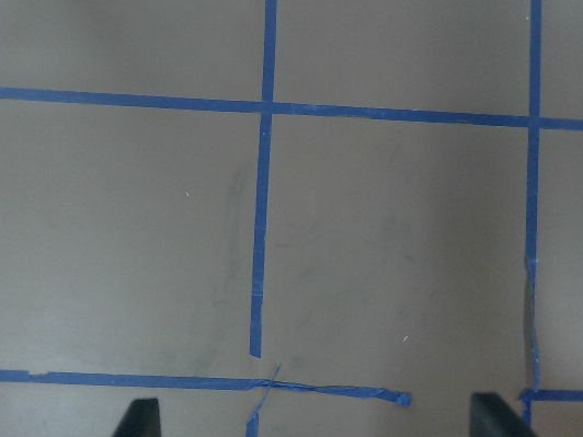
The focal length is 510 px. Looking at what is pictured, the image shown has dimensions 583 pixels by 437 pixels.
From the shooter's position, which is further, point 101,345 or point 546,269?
point 546,269

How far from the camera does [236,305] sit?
434mm

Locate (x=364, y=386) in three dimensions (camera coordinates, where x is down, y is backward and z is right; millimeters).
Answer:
(145, -441, 63)

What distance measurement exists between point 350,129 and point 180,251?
7.08 inches

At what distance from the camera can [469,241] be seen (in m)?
0.45

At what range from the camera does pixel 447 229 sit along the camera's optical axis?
0.45 metres

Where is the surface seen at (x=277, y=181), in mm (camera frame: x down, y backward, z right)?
(-32, -439, -12)

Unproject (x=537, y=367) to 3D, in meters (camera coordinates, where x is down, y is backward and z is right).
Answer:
(0.131, -0.452, 0.216)

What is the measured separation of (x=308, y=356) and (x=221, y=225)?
0.444ft

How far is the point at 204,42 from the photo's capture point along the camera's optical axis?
1.431 ft

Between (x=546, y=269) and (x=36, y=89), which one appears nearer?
(x=36, y=89)

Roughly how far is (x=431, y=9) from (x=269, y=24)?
0.469ft

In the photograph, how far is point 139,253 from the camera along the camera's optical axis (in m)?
0.43

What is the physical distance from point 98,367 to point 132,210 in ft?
0.45

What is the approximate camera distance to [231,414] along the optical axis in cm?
43.2

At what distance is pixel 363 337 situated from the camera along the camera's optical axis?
441 millimetres

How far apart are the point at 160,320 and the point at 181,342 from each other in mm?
26

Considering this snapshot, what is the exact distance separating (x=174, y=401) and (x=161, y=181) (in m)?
0.19

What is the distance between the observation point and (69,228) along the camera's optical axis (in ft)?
1.39

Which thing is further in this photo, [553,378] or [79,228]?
[553,378]

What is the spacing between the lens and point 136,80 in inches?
16.97
